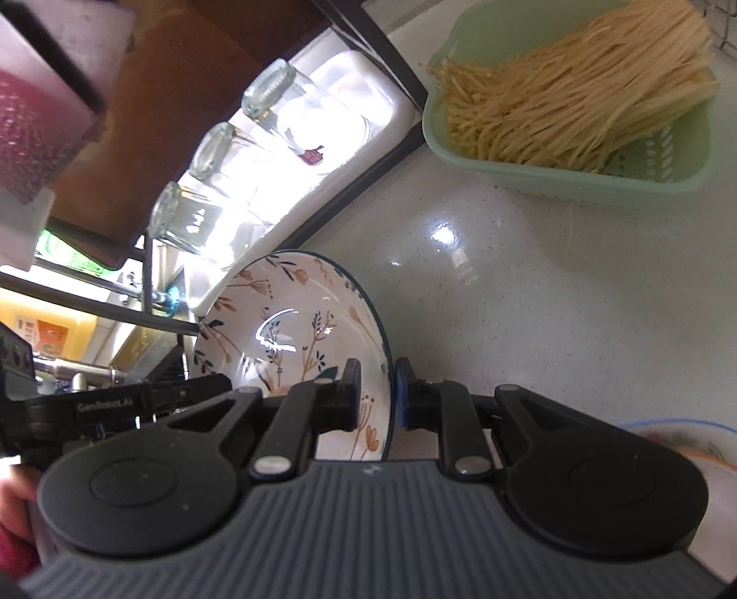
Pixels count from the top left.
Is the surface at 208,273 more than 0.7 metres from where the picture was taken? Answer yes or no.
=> no
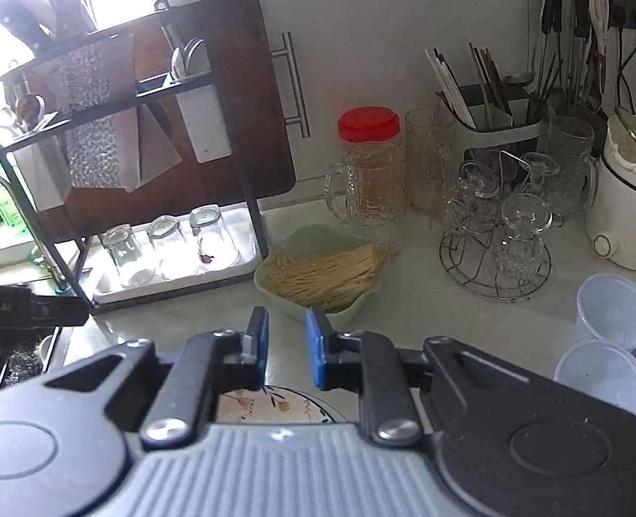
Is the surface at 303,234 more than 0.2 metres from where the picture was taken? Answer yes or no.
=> yes
